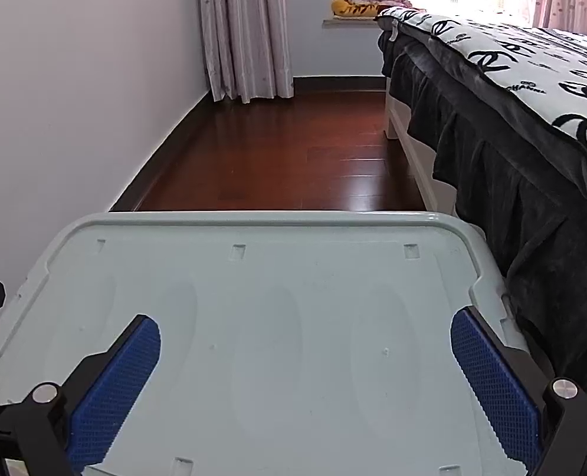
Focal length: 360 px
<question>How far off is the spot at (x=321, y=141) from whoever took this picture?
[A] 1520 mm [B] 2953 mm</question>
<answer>A</answer>
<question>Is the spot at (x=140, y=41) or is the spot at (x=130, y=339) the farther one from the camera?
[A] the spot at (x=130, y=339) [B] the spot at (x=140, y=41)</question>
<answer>B</answer>
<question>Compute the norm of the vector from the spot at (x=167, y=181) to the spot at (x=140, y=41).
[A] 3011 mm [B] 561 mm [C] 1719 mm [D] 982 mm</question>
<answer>B</answer>
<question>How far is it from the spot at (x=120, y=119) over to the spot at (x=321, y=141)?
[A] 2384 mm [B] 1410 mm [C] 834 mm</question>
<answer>C</answer>
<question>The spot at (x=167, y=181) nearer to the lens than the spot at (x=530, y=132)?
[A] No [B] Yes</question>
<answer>A</answer>
